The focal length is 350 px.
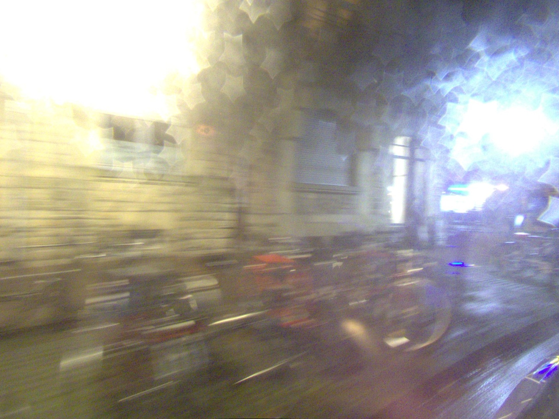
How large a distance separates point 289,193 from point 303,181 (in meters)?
0.48

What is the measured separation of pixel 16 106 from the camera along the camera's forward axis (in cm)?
534

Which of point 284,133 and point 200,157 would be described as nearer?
point 200,157

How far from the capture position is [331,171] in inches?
387

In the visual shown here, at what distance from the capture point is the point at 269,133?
853cm

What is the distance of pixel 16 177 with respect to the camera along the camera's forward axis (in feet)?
17.5

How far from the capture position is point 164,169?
712 cm

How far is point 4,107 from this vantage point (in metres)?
5.20

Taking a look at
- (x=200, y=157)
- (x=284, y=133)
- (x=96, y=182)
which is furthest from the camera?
(x=284, y=133)

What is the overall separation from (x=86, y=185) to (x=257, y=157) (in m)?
3.86

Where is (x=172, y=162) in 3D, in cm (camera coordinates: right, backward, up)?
(-228, -726, 97)

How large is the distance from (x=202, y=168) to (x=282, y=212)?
2.35 meters

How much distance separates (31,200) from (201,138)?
3.35 meters

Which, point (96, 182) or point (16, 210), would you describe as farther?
point (96, 182)

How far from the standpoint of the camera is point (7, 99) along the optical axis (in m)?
5.24

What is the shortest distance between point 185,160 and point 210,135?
0.78 metres

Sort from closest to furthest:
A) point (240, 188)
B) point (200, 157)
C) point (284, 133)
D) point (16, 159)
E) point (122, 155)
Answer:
1. point (16, 159)
2. point (122, 155)
3. point (200, 157)
4. point (240, 188)
5. point (284, 133)

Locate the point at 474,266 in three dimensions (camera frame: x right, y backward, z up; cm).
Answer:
(431, -801, -122)

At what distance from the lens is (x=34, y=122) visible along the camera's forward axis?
5.39m

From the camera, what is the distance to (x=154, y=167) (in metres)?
6.95

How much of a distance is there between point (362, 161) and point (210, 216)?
194 inches

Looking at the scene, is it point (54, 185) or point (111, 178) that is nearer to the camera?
point (54, 185)

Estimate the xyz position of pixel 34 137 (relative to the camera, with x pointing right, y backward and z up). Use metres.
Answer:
(-3.98, -5.37, 1.13)
